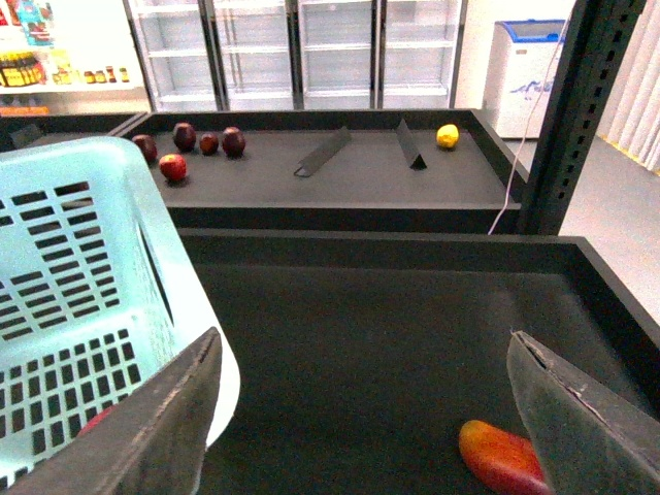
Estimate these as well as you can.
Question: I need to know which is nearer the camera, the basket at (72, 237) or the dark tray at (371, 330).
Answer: The basket.

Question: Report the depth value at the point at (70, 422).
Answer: 0.369m.

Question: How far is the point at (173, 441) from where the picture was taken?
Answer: 0.074m.

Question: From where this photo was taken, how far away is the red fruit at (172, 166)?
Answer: 1.102m.

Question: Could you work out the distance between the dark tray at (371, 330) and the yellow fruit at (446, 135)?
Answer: 0.823m.

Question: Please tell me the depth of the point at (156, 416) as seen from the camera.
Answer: 0.068m.

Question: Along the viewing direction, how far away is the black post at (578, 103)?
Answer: 0.633m.

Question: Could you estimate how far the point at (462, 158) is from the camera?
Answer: 1.203m.

